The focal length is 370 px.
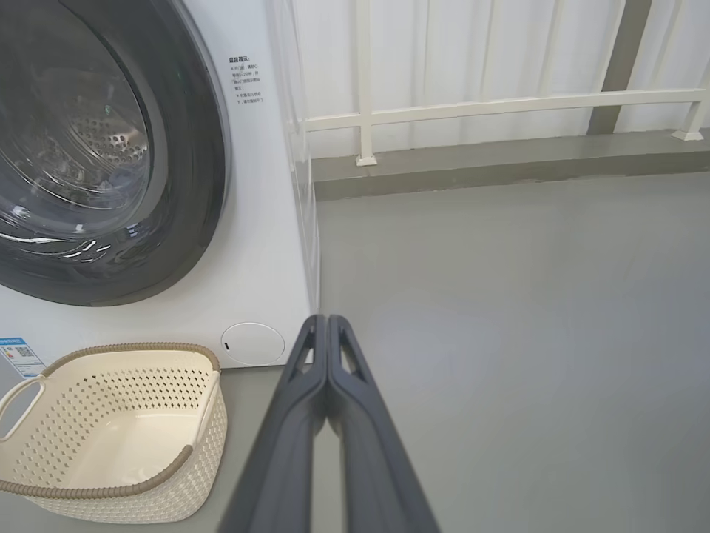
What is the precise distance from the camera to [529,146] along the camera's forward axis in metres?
1.386

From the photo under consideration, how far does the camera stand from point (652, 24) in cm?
118.0

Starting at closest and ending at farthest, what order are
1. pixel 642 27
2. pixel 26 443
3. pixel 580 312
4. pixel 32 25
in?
pixel 32 25, pixel 26 443, pixel 580 312, pixel 642 27

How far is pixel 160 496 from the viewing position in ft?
1.198

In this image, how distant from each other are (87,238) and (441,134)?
1.239 m

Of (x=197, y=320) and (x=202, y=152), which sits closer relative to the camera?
(x=202, y=152)

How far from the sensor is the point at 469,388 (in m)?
0.605

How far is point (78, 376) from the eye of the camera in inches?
20.21

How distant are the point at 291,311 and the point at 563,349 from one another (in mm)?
478

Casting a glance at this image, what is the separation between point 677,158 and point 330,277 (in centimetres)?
124.5

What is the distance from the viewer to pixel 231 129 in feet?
1.300

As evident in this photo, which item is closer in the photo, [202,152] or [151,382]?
[202,152]

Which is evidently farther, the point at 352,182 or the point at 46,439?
the point at 352,182

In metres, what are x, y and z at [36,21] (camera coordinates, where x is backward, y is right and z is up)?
(-0.338, -0.337, 0.262)

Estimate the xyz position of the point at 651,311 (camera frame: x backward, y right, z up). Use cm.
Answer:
(-73.9, 56.0, -8.5)

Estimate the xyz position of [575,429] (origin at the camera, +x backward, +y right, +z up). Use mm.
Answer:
(-542, 309, -229)

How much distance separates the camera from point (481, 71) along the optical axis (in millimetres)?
1199

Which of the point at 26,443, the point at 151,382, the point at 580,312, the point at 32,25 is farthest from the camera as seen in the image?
the point at 580,312

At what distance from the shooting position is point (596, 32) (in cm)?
117.5

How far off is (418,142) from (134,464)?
129.6cm

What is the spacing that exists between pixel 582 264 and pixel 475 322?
0.336m

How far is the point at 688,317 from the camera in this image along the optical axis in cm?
71.9

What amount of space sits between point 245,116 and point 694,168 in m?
1.540
